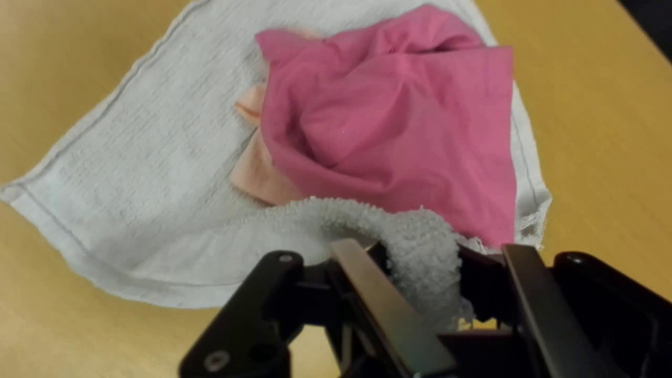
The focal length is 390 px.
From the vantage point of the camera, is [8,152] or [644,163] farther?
[644,163]

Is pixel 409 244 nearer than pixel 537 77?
Yes

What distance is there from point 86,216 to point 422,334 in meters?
0.327

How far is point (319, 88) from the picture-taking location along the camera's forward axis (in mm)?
312

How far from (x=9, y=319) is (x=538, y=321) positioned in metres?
0.407

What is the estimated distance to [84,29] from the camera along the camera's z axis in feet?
1.073

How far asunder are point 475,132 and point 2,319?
427 millimetres

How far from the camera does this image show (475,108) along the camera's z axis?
1.051ft

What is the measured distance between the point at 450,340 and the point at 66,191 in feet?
1.114

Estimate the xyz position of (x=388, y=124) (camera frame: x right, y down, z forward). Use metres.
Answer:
(0.040, -0.052, 0.300)

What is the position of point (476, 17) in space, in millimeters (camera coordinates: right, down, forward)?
(134, -167, 371)

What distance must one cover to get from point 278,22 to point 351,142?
130mm

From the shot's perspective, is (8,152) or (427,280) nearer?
(427,280)

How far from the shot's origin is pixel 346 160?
0.986 feet

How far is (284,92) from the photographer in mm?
314

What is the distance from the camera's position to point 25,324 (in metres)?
0.327

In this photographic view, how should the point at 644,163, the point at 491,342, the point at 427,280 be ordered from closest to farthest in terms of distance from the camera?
the point at 491,342
the point at 427,280
the point at 644,163

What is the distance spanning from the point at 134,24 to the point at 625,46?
479mm

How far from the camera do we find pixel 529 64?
385 mm

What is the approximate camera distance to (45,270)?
0.328 metres

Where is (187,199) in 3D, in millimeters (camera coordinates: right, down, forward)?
(-128, 7, 328)

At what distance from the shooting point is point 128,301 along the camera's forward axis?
0.333 metres

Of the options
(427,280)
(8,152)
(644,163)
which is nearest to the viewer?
(427,280)
